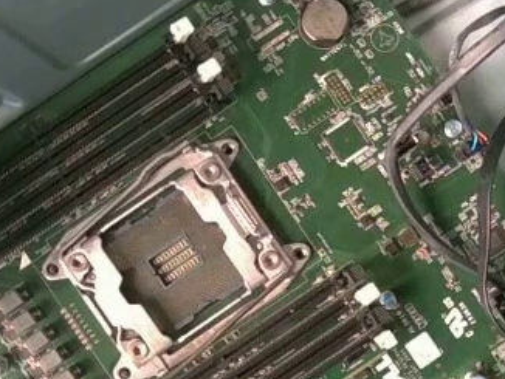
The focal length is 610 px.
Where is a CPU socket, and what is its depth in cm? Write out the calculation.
Position in the image: (172, 259)
Edge pixels: (93, 313), (251, 206)
Size in pixels = sqrt((251 - 93)^2 + (313 - 206)^2) = 191 px
Actual size: about 8.4 cm
Depth = focal length * actual size / size in pixels = 610 * 8.4 / 191 = 26.8 cm
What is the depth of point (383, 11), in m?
0.273
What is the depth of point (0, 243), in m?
0.269
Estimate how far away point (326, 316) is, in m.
0.268
